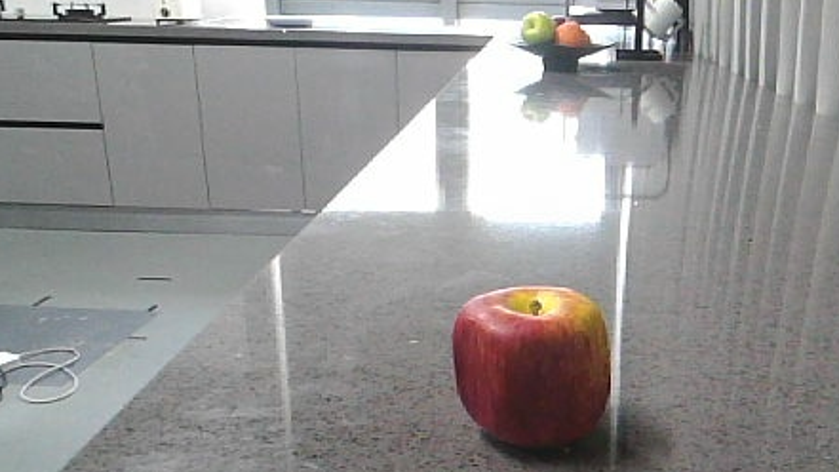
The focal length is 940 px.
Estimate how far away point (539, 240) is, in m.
0.776
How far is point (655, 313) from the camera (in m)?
0.603
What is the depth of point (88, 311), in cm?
316.2
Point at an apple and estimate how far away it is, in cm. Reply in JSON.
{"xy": [531, 345], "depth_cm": 39.0}
